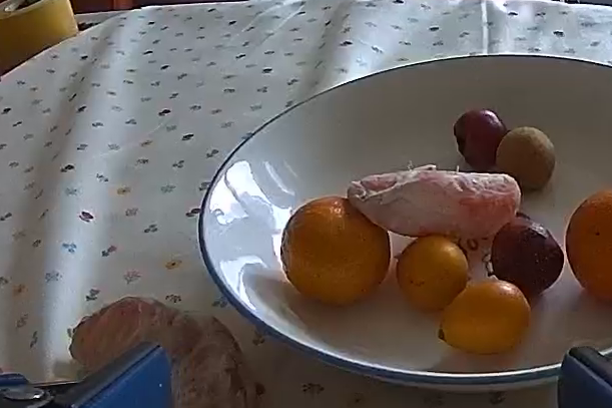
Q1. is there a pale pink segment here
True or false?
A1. True

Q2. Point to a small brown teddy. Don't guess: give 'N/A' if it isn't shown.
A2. N/A

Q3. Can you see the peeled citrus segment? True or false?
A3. True

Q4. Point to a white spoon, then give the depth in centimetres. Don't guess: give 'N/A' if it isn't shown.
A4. N/A

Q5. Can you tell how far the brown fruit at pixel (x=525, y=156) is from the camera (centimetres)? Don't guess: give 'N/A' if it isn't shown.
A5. That's 30.8 cm.

